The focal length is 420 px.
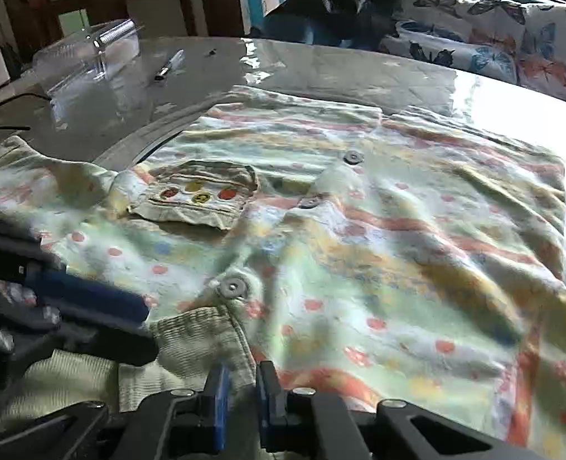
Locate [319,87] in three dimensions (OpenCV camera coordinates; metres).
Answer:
(0.043, -0.159, 0.444)

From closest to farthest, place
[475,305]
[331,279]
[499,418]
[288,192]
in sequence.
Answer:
[499,418]
[475,305]
[331,279]
[288,192]

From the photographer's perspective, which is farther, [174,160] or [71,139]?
[71,139]

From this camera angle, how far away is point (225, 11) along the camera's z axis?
8.404ft

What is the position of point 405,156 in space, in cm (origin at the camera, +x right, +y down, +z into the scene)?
(9.8, -5.9, 31.8)

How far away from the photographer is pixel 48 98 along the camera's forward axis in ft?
1.762

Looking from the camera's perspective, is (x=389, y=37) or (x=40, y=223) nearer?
(x=40, y=223)

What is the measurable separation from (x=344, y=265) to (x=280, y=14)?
4.825 ft

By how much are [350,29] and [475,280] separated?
1.506 m

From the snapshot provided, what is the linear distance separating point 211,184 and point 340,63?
0.312 metres

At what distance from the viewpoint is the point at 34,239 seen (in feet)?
0.571

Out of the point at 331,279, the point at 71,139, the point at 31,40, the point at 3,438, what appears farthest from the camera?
the point at 31,40

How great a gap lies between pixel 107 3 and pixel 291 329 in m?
3.224

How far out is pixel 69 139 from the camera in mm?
404

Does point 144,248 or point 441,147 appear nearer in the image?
point 144,248

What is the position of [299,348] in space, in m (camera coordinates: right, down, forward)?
(0.008, 0.051, 0.175)

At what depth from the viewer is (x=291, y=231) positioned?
0.240m

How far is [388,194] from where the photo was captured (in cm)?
27.9

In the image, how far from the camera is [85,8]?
232.1 centimetres

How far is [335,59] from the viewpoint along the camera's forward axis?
1.739ft

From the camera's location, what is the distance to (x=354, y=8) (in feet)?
4.505

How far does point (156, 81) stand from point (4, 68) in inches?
170.72

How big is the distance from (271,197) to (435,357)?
15.7 cm
